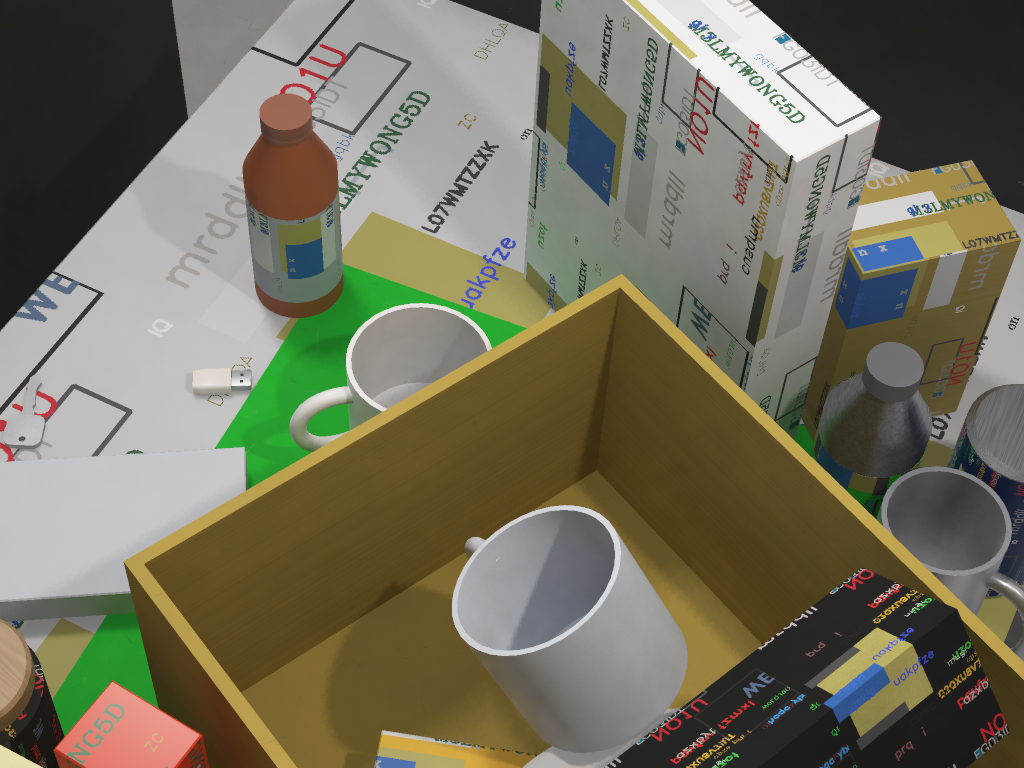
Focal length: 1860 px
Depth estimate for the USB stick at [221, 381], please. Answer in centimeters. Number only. 113.1
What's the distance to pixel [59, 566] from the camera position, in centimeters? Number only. 103.0
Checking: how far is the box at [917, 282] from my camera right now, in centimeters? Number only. 102.4
